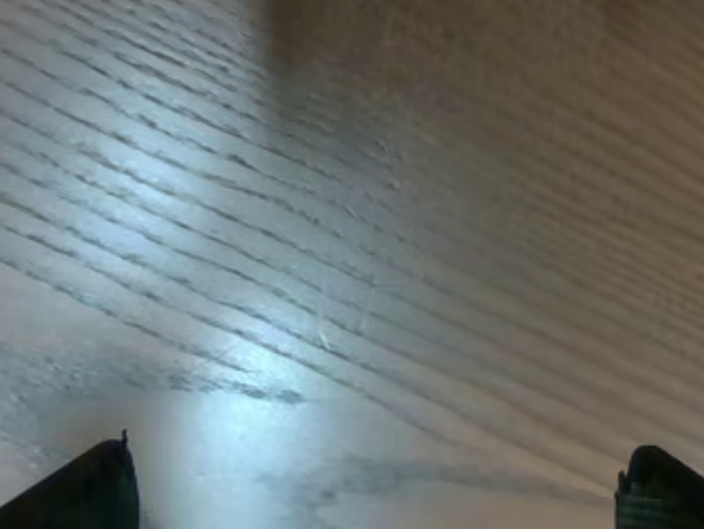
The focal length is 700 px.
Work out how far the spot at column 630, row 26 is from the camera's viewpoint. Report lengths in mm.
Around 149 millimeters.
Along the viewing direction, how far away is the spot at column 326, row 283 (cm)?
About 17.5 centimeters.
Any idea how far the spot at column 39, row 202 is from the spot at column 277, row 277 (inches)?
2.3 inches
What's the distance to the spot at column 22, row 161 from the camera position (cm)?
About 15.9 centimeters from the camera.
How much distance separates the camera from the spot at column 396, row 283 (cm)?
I'd estimate 17.6 centimeters.
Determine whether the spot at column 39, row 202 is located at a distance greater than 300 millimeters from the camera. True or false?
false
